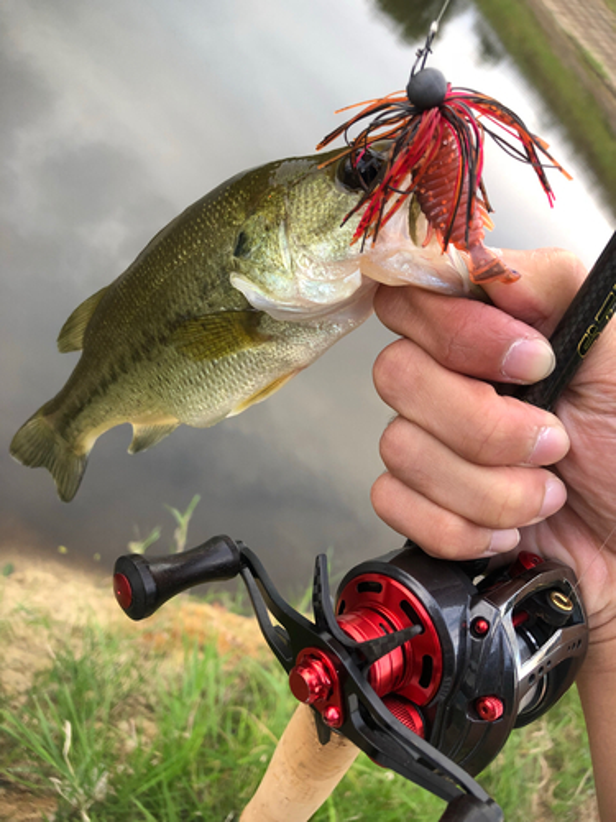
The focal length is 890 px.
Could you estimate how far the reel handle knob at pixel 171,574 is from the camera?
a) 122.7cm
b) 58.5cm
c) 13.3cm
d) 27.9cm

d)

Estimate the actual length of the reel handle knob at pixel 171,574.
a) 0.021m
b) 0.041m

b)

